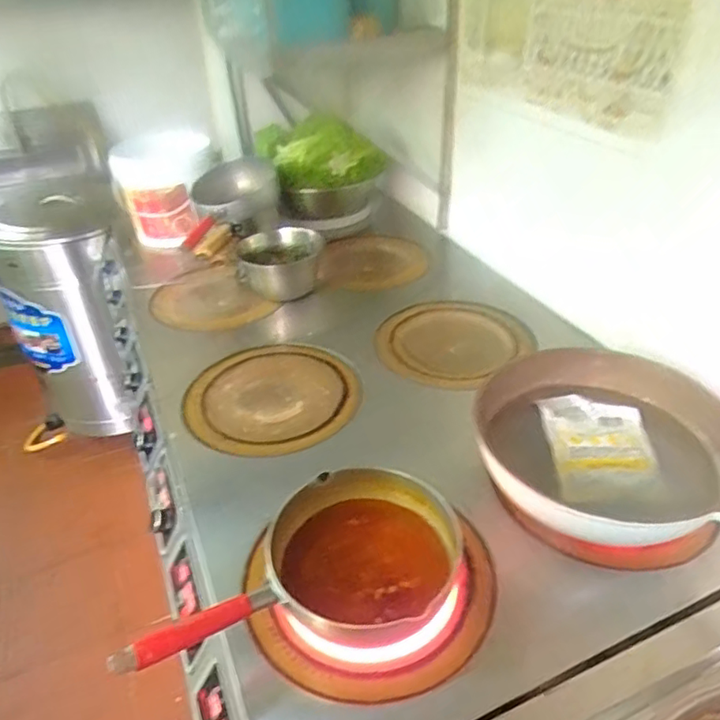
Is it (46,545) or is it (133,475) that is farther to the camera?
(133,475)

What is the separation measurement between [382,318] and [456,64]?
1.981 feet

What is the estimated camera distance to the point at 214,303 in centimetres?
132.2

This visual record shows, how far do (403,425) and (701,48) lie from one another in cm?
66.4

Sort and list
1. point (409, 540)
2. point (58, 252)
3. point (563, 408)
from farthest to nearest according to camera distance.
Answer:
point (58, 252) → point (563, 408) → point (409, 540)

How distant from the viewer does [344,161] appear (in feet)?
5.102

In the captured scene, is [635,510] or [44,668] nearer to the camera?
[635,510]

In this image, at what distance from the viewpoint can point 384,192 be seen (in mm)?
1586

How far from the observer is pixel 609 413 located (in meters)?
0.847

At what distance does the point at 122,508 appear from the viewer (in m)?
1.849

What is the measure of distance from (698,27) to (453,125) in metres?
0.641

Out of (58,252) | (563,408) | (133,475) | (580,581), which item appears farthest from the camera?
(133,475)

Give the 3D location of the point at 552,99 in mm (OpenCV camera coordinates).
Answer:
(349, -472, 1072)

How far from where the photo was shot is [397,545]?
67.7cm

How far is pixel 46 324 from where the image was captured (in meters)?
1.778

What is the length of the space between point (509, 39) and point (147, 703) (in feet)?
5.455

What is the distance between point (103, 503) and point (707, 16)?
1930 mm

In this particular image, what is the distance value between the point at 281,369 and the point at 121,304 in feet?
1.787

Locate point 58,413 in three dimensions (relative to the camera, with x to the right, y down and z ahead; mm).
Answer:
(-1057, 187, 2069)

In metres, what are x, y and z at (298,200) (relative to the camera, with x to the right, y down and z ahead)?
(-0.152, -0.394, 1.466)

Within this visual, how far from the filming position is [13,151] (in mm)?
2386

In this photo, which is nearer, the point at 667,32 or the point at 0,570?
the point at 667,32

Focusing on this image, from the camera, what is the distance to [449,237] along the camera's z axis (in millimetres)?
1532
